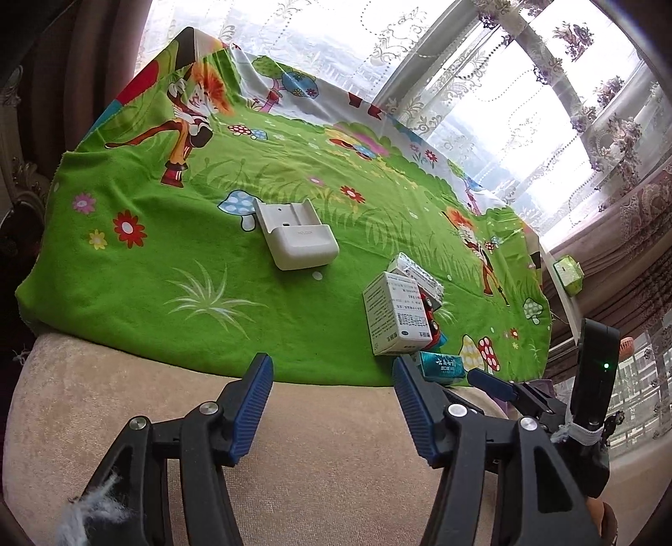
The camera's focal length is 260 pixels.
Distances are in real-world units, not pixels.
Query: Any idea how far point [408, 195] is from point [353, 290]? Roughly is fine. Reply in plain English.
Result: ~297 millimeters
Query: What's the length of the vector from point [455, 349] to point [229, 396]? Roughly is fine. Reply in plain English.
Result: I get 285 millimeters.
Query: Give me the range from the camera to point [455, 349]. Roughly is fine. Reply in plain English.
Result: That's 293 millimeters.
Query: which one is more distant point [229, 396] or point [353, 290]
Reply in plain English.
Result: My answer is point [353, 290].
